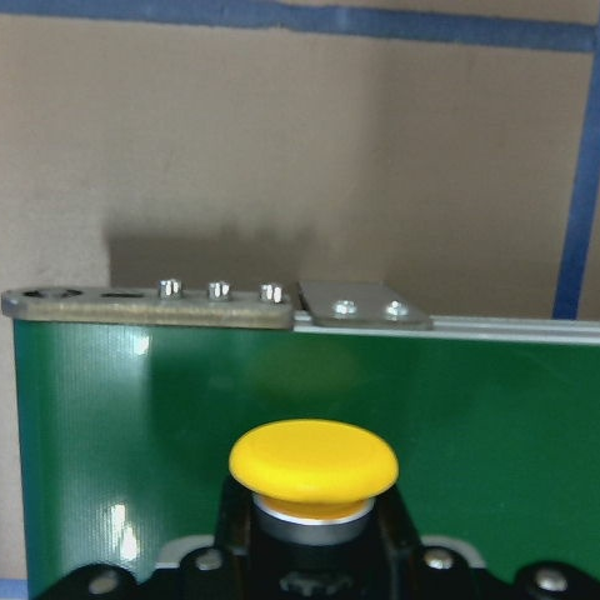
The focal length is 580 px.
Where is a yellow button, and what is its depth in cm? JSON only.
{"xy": [311, 468], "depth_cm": 13.1}
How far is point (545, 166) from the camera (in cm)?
22.0
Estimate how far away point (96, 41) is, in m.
0.21
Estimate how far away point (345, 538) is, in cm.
12.5
